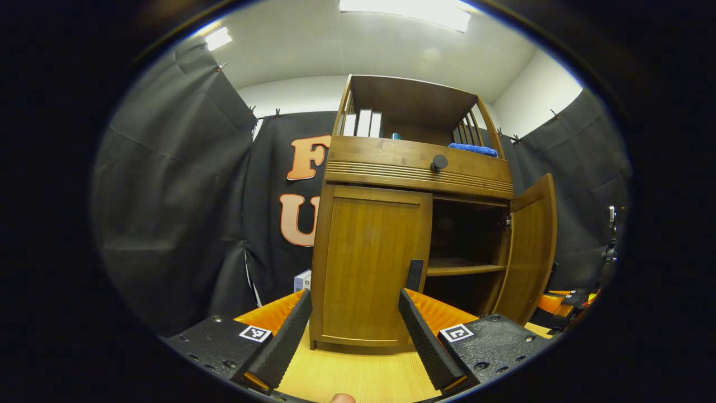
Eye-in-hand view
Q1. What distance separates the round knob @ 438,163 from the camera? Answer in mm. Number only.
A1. 388

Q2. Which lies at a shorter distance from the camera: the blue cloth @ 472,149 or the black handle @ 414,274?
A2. black handle

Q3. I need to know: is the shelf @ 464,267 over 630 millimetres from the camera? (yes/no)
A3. No.

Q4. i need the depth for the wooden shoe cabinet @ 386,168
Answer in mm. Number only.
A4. 429

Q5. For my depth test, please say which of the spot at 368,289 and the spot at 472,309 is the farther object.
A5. spot at 472,309

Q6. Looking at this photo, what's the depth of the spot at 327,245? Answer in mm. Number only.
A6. 401

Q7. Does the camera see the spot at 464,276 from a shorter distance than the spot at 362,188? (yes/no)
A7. No.

